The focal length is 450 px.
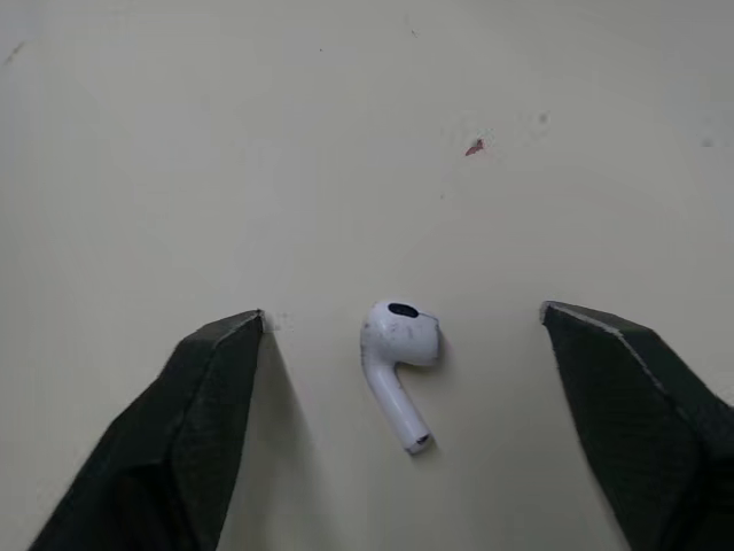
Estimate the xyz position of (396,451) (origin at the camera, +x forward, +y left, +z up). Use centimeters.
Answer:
(9.4, -0.6, -3.7)

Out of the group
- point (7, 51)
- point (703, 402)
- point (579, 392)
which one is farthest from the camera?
point (7, 51)

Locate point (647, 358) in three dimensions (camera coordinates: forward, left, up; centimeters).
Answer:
(6.9, -4.4, -1.3)

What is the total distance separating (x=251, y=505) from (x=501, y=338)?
0.213 feet

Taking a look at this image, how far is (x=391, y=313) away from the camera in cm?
9.6

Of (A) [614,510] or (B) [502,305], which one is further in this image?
(B) [502,305]

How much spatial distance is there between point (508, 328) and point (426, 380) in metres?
0.023

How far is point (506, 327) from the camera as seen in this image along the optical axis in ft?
0.339

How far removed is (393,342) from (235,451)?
0.037m

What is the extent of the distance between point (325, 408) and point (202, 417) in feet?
0.115

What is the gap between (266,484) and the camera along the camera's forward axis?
0.304ft

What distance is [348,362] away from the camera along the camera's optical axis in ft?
0.331

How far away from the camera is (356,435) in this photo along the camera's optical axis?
3.77 inches

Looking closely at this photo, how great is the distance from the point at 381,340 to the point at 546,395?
0.039 metres

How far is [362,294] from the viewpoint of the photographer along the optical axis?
0.348ft

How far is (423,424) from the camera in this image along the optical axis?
0.094 meters

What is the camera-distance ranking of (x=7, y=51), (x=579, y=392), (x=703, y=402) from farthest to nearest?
(x=7, y=51), (x=579, y=392), (x=703, y=402)

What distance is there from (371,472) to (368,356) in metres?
0.024

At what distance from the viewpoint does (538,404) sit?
9.7 cm

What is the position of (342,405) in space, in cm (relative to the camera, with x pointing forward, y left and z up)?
(9.8, 0.6, -2.8)

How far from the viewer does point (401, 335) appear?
9.4 centimetres

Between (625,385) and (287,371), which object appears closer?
(625,385)

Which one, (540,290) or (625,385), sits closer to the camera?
(625,385)
